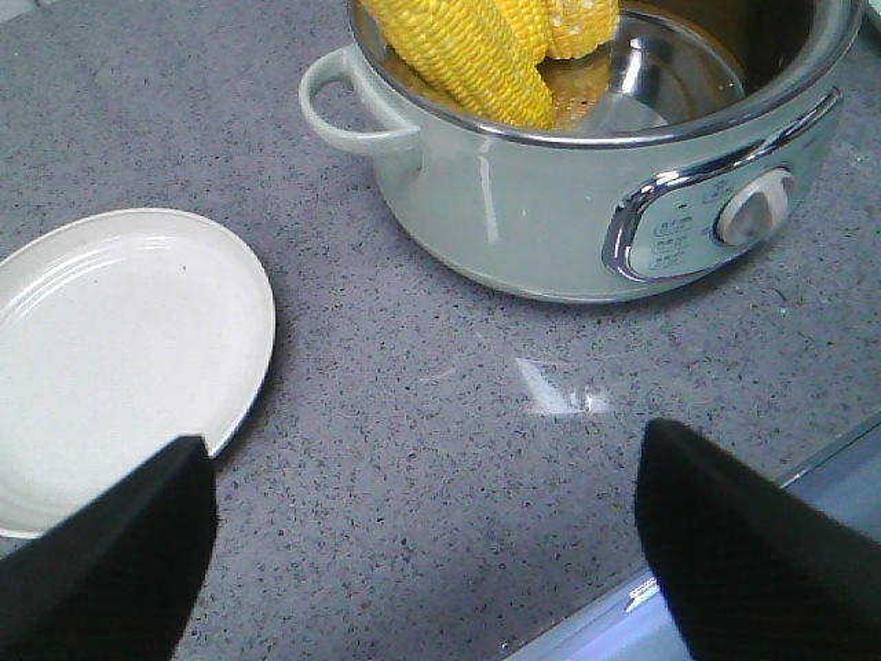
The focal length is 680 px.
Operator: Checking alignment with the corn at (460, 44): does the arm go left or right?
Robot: Looks like right.
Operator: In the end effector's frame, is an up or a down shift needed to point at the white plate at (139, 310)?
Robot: Go down.
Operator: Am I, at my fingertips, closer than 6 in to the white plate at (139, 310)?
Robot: no
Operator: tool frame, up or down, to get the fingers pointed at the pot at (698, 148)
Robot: It's up.
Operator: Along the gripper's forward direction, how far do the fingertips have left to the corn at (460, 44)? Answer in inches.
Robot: About 8.8 in, forward only.
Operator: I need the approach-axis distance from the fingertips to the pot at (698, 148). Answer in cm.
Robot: Still 17.1 cm.
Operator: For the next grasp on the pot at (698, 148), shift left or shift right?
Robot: Looks like right.
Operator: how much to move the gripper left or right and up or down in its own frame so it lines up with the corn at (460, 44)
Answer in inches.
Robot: It's 0.8 in right and 2.6 in up.
